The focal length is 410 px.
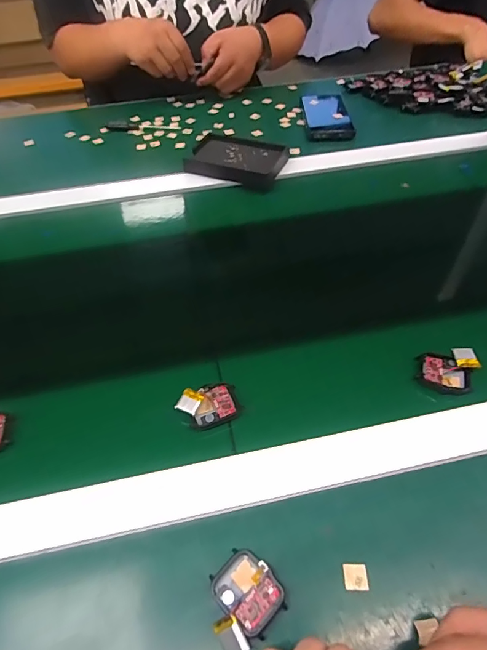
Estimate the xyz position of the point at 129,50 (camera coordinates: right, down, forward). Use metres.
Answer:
(-0.207, -0.497, 0.747)

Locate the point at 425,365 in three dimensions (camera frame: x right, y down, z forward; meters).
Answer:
(0.172, 0.038, 0.389)

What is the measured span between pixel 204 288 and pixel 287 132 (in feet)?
1.003

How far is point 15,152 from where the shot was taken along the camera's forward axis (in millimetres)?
692

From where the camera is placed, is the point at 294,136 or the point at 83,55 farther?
the point at 83,55

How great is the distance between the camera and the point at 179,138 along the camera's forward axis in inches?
27.56

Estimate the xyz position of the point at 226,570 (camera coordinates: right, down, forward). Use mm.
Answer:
(-12, 169, 282)

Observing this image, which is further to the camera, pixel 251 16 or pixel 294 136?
pixel 251 16

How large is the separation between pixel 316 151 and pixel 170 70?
12.65 inches

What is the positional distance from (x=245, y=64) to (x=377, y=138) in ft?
0.950

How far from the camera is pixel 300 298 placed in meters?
0.748

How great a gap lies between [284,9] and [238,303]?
65.4 cm

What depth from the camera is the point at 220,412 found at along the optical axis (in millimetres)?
361

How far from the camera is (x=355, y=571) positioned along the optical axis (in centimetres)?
28.5

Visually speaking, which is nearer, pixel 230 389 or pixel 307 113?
pixel 230 389

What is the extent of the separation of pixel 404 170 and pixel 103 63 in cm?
61.2

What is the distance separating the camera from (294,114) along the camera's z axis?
29.37 inches

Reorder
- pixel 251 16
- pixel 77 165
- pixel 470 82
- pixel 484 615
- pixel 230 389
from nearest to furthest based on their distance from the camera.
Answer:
pixel 484 615 < pixel 230 389 < pixel 77 165 < pixel 470 82 < pixel 251 16

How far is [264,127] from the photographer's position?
28.33 inches

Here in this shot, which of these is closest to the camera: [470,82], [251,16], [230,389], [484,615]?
[484,615]

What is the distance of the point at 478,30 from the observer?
3.145 feet

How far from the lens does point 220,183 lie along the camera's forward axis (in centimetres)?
60.3

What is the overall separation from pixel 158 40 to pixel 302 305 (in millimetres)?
524
